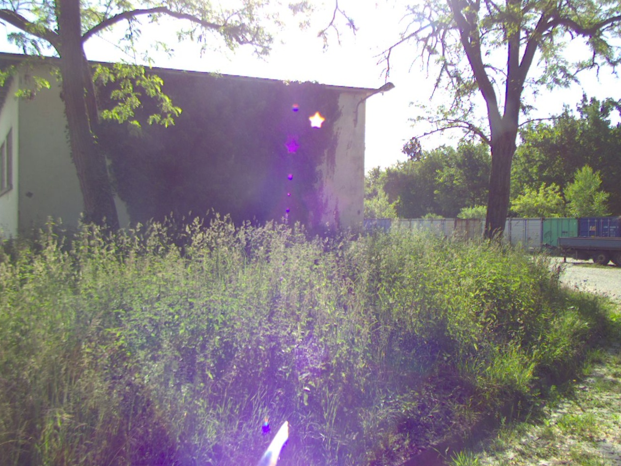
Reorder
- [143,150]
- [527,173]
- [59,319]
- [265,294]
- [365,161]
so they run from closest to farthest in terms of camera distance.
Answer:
1. [265,294]
2. [59,319]
3. [143,150]
4. [365,161]
5. [527,173]

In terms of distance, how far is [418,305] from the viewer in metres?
4.94

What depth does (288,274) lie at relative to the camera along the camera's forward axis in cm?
523

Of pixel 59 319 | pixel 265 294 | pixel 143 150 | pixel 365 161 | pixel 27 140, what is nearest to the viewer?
pixel 265 294

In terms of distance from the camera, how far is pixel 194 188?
1200 centimetres

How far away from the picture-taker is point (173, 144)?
38.7 feet

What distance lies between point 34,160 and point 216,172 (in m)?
4.21

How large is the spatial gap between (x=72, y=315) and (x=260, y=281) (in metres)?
1.81

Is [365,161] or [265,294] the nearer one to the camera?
[265,294]

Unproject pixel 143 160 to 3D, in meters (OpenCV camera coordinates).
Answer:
(-3.94, -1.65, 11.30)

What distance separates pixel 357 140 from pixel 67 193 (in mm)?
8787

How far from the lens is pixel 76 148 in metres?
7.80

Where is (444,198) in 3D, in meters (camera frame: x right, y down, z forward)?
(17.08, -4.25, 63.77)

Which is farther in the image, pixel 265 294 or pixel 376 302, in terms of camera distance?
pixel 376 302

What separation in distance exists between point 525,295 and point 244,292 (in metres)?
3.96

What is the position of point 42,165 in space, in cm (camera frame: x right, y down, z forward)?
(-573, -139, 1011)

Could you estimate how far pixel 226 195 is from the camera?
1235 cm

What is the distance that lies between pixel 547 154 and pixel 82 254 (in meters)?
57.0

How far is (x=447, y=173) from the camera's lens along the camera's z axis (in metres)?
63.2

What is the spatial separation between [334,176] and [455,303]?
984 centimetres

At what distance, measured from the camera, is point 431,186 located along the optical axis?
70810 millimetres

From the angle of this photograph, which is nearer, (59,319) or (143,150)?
(59,319)

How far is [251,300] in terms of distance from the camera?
4384 mm
